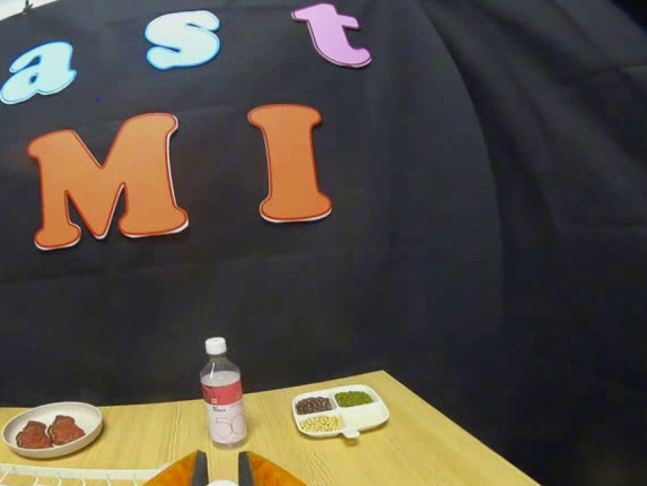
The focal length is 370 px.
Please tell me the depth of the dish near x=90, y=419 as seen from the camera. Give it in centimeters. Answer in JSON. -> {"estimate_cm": 46.9}
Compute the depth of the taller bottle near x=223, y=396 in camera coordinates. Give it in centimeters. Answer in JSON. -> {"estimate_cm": 43.6}
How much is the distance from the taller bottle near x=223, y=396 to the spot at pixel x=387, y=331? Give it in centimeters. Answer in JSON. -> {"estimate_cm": 49.4}
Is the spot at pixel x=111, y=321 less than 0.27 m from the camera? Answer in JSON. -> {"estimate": false}
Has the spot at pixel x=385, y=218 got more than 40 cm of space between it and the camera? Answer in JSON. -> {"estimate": true}
